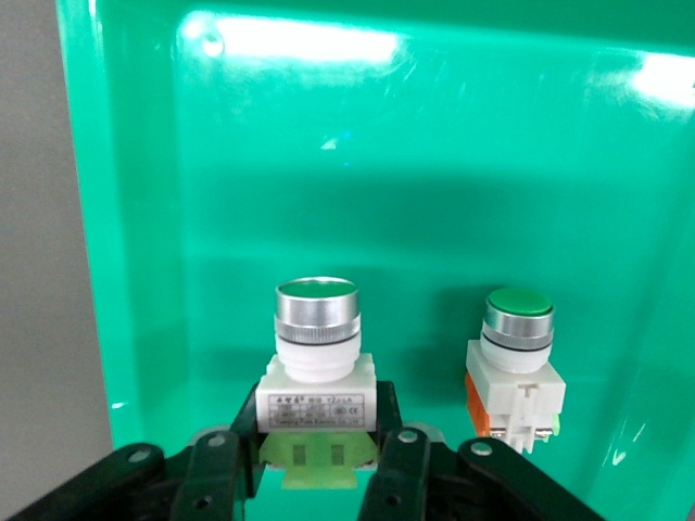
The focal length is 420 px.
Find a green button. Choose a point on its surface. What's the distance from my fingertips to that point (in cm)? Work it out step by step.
Where the fingertips would meet: pixel (324, 424), depth: about 16.4 cm
Green button: pixel (517, 301), depth: about 17.2 cm
Forward = object depth - fingertip depth = 17.2 - 16.4 = 0.8 cm
Right of the fingertips: about 7.9 cm
Down from the fingertips: about -4.7 cm
Straight-line distance = sqrt(forward^2 + right^2 + down^2) = sqrt(0.8^2 + 7.9^2 + (-4.7)^2) = 9.2 cm
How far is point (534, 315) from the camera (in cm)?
16.4
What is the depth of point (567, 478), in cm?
22.1
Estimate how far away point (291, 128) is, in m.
0.17
